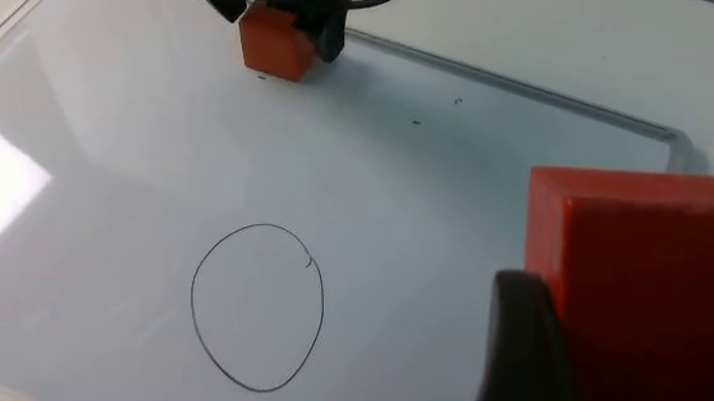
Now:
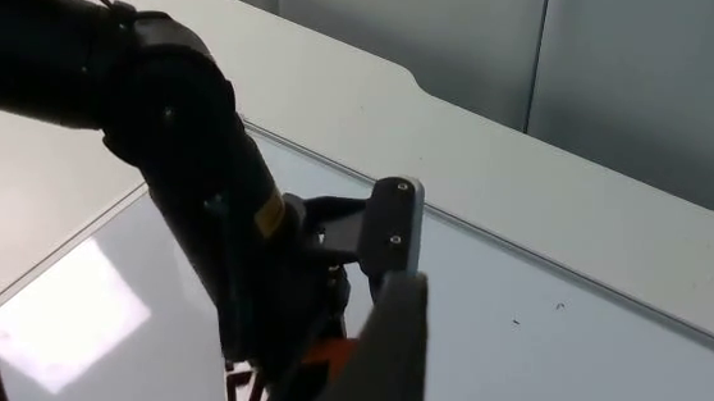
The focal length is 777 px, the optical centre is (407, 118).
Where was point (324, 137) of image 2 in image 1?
out of view
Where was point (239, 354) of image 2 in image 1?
moved
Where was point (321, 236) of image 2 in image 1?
moved
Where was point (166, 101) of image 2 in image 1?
moved
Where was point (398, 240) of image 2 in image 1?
moved
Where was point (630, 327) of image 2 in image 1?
[528, 112]
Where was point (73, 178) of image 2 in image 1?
out of view
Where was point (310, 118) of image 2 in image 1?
out of view
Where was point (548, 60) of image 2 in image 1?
out of view
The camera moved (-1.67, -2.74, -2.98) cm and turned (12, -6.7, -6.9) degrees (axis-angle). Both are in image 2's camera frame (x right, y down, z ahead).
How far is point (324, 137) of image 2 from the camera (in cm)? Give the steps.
Match in image 1: out of view, so can't triangulate
Depth by eye ≈ 83.2 cm
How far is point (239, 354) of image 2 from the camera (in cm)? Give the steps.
Match in image 1: it moved, so can't triangulate
Depth by eye ≈ 40.5 cm
